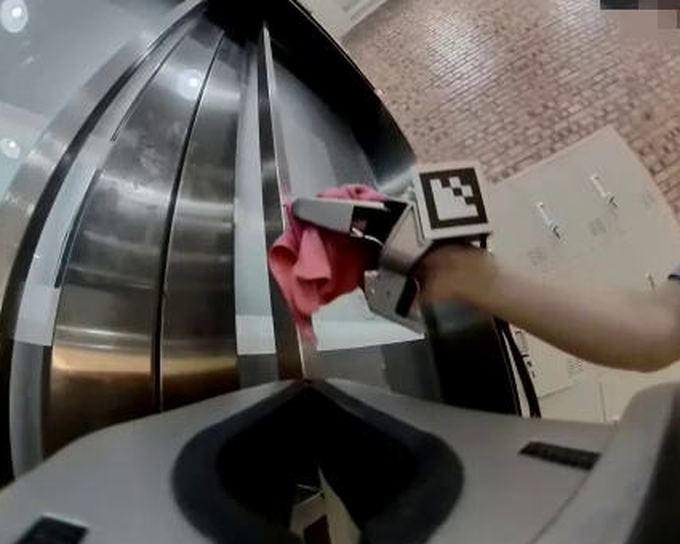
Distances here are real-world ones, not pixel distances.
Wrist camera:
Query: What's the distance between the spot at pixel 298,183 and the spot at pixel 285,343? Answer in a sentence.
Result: The vector from the spot at pixel 298,183 to the spot at pixel 285,343 has a length of 0.418 m.
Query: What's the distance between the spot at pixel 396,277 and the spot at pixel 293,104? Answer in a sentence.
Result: The vector from the spot at pixel 396,277 to the spot at pixel 293,104 has a length of 0.821 m.
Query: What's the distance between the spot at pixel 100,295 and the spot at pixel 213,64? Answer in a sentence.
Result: The vector from the spot at pixel 100,295 to the spot at pixel 213,64 has a length of 0.587 m.
